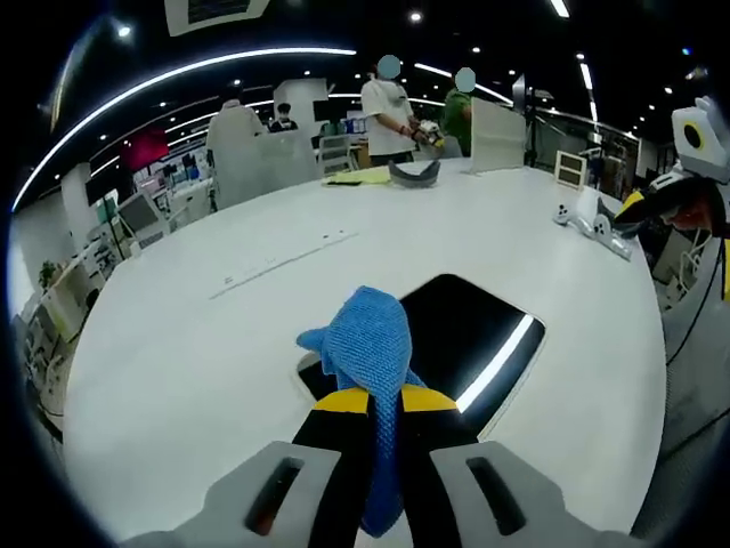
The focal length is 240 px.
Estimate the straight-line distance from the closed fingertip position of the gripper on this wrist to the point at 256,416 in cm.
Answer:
13.3

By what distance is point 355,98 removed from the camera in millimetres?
5061

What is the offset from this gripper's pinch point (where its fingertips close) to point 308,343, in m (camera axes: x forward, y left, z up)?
(0.025, 0.043, 0.009)

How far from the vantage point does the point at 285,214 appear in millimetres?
598

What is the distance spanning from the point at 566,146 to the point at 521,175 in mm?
5803

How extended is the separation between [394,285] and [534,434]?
23.6 centimetres

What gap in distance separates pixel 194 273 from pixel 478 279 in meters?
0.509

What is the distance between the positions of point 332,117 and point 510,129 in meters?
3.280

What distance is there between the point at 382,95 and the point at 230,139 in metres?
1.293

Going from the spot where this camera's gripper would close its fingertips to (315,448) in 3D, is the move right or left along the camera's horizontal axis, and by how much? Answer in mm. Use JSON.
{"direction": "left", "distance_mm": 17}

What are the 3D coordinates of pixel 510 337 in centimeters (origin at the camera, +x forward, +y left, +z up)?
(21.8, -13.6, -6.0)

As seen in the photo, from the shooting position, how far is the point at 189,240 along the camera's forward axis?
21.55 inches

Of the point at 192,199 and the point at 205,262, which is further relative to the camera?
the point at 192,199

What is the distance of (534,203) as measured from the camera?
1.976 feet

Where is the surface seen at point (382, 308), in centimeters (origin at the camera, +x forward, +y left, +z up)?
(13.3, -0.2, -1.6)

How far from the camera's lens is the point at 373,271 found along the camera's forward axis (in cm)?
34.3

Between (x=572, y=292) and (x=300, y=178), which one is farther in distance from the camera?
(x=300, y=178)

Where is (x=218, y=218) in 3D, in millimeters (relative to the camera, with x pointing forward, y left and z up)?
(671, 546, 208)

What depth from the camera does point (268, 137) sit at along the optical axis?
0.815 metres

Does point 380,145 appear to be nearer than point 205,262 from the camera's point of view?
No

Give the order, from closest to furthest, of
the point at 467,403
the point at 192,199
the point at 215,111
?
1. the point at 467,403
2. the point at 192,199
3. the point at 215,111

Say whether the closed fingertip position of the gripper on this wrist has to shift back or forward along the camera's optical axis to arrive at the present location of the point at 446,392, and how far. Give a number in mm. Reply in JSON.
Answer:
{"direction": "forward", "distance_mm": 55}

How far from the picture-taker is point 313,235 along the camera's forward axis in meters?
0.458

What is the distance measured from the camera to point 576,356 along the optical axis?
18.5 cm

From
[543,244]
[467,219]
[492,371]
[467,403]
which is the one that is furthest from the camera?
[467,219]

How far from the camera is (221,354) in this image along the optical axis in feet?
0.733

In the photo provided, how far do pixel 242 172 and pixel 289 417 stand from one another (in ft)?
3.086
